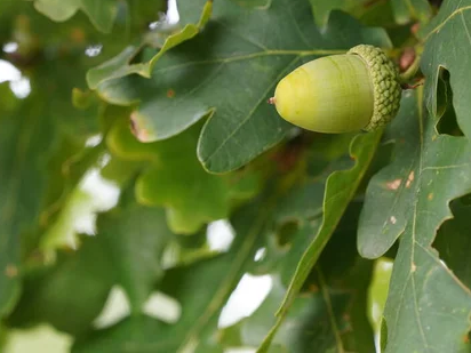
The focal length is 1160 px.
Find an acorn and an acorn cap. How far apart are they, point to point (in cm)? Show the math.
Acorn: pixel (341, 93), depth ≈ 23.8 cm
Acorn cap: pixel (381, 85), depth ≈ 24.3 cm
Gap across the image ≈ 0.9 cm
Depth gap = 24.3 - 23.8 = 0.5 cm
Distance = sqrt(gap across the image^2 + depth gap^2) = sqrt(0.9^2 + 0.5^2) = 1.0 cm
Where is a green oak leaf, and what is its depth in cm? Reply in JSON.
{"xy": [232, 72], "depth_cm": 26.4}
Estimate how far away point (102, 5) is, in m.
0.298
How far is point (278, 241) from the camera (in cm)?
31.5
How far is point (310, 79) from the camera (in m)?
0.236
